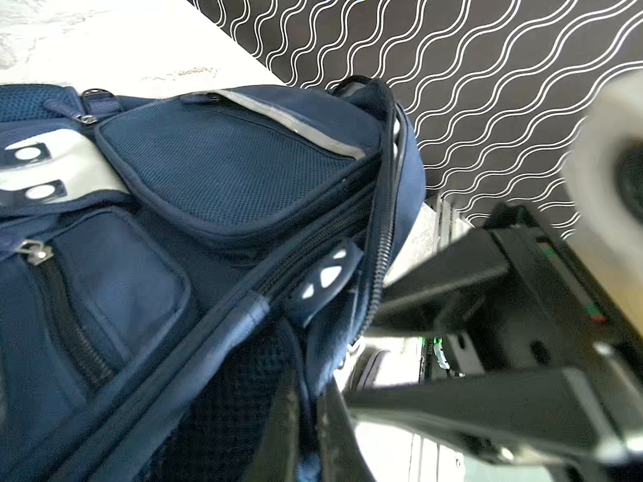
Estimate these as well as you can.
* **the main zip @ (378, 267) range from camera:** 4.3 in
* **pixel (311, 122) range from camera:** 7.3 in
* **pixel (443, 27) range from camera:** 15.6 in
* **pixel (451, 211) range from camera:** 23.7 in
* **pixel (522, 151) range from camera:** 18.4 in
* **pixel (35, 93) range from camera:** 9.9 in
